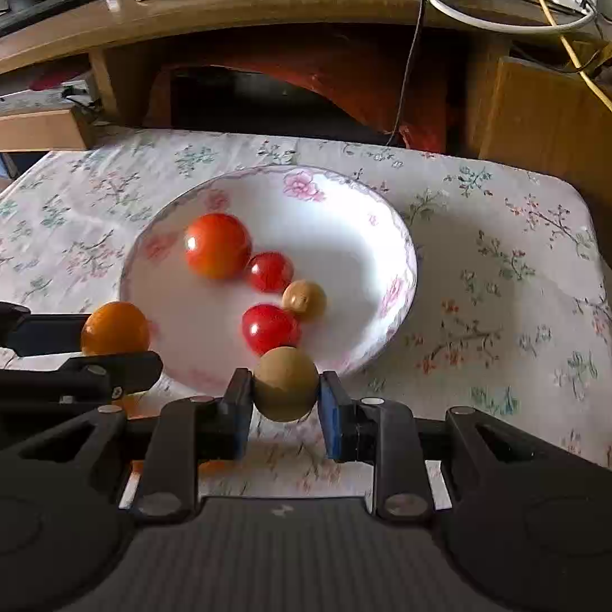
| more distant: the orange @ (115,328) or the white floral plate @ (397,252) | The white floral plate |
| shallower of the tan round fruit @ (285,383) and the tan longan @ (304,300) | The tan round fruit |
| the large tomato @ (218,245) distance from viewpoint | 0.256 m |
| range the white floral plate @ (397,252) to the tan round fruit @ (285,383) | 0.143 m |
